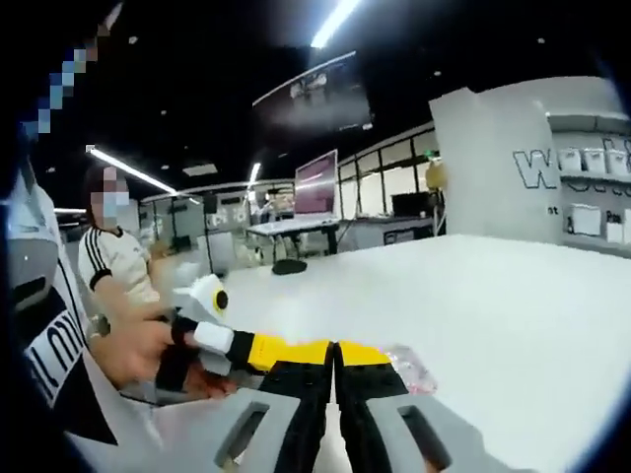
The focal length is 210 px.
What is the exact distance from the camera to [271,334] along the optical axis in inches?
10.47

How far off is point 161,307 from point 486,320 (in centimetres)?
41.5

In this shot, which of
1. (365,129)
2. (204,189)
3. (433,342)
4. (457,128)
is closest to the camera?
(433,342)

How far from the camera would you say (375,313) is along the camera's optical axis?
0.309 metres

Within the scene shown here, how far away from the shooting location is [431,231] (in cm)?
275.1

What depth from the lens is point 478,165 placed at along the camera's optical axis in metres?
2.201

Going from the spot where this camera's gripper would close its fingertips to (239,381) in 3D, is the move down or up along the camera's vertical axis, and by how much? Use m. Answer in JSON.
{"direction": "down", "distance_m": 0.081}

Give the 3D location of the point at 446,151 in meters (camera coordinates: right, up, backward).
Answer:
(1.813, 1.442, -2.573)

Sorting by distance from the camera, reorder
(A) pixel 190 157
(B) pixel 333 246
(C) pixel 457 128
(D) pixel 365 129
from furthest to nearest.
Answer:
(A) pixel 190 157
(C) pixel 457 128
(B) pixel 333 246
(D) pixel 365 129

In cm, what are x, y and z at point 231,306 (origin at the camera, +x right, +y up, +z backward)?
(-18.7, -11.9, -35.8)

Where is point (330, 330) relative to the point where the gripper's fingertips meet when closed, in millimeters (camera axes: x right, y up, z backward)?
(-7, -64, -146)

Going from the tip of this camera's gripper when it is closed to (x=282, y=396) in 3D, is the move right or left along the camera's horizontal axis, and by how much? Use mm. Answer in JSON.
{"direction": "left", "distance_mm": 27}

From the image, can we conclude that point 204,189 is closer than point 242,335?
No

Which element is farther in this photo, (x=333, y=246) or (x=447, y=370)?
(x=333, y=246)

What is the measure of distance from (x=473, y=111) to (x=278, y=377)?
3.501 m

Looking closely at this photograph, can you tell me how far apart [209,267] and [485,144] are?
15.886 ft

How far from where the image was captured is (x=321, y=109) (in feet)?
2.133

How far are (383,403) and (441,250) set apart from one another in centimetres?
76.6

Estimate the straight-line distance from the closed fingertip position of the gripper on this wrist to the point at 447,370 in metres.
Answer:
0.136

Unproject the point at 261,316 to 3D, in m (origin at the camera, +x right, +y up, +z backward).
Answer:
(-0.111, -0.120, -0.322)

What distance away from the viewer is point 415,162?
3.927m

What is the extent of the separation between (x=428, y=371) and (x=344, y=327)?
0.454 ft

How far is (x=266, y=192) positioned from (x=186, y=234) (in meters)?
2.528

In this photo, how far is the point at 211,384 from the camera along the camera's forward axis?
0.144 metres

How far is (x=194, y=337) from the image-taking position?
13.4 cm

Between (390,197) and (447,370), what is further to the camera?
(390,197)

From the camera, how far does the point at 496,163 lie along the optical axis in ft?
6.432
